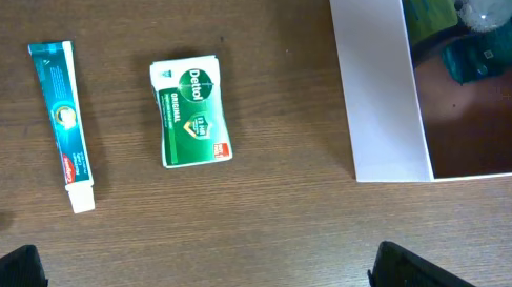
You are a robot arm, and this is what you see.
<question>Of the green-and-white Dettol pack seen at (185, 78) or the teal bottle seen at (479, 56), which one would someone be wrong to call the one on the left in this photo?</question>
<answer>The teal bottle.</answer>
<question>If the teal bottle seen at (479, 56) were pushed to the left in the image, would it end up nearer the photo's centre?</question>
<answer>Yes.</answer>
